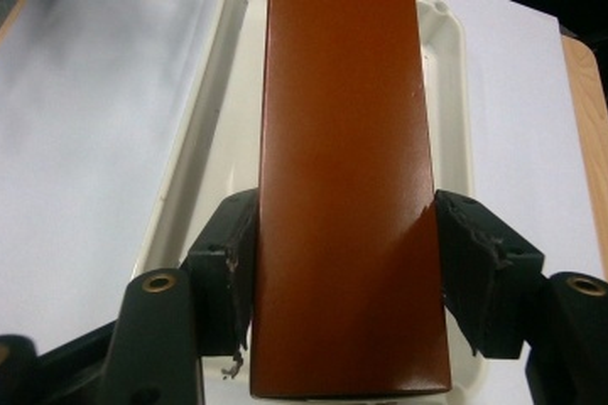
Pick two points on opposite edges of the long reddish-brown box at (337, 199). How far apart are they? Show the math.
Physical size: about 4.0 cm
Endpoints: (260, 199), (433, 199)
Size in the image = 433 - 260 = 173 px
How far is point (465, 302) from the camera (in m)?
0.08
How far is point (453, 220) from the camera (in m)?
0.08
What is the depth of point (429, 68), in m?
0.34
